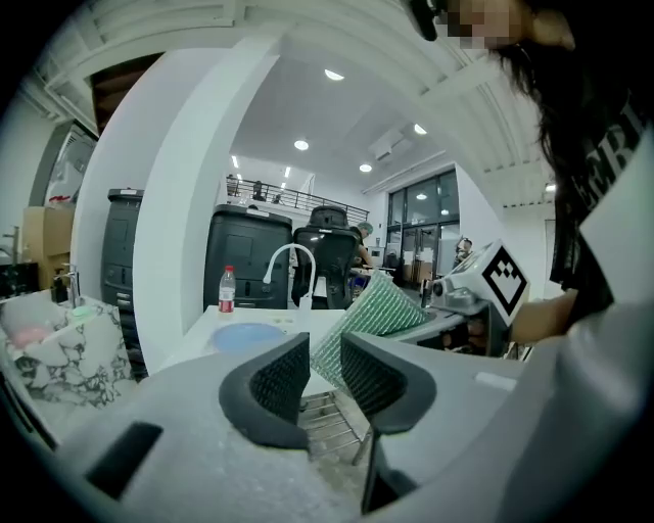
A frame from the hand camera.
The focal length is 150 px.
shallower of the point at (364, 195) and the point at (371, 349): The point at (371, 349).
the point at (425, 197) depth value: 509cm.
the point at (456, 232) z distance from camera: 402cm.
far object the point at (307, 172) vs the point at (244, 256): The point at (307, 172).
